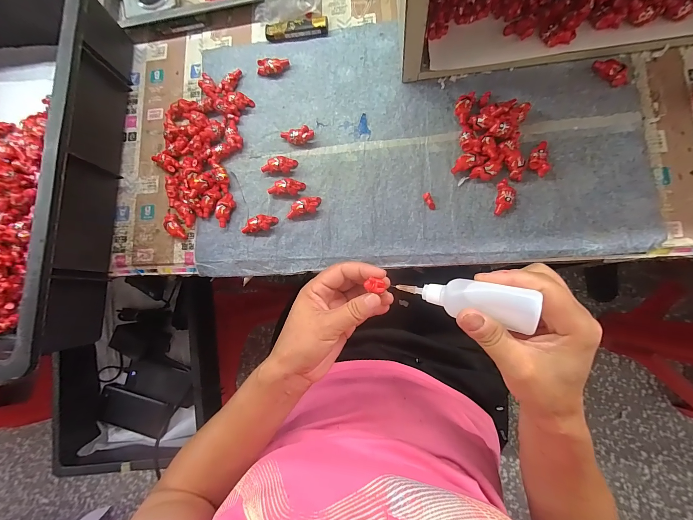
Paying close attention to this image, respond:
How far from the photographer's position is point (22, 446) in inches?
46.67

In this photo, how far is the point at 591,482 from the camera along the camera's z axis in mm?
259

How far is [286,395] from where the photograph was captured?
28.1 centimetres

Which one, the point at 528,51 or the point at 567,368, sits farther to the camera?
the point at 528,51

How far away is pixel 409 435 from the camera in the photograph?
0.306 meters

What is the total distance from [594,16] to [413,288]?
13.51 inches

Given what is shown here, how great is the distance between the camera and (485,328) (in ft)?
0.690

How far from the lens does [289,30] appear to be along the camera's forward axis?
0.368 m

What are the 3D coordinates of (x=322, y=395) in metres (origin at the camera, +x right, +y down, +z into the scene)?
(-0.029, 0.163, 0.354)

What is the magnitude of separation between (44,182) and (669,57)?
65.2 cm

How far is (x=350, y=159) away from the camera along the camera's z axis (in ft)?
1.136

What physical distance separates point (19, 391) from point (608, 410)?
231.6 centimetres

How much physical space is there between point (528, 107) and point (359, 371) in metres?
0.357

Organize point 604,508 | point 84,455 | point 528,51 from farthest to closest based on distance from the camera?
point 84,455 > point 528,51 > point 604,508

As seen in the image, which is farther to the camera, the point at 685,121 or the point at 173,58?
the point at 173,58

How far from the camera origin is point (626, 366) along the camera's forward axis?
34.70 inches

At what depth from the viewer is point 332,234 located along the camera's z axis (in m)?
0.339

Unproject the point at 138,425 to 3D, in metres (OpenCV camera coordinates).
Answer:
(-0.428, 0.340, 0.604)

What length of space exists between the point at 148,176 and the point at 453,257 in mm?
394

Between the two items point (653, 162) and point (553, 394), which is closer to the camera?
point (553, 394)

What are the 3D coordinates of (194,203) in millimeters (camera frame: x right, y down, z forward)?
(-183, -68, 354)

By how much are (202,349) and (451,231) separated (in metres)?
0.489

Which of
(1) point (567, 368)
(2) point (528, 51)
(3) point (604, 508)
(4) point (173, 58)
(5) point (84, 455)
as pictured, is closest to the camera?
(1) point (567, 368)
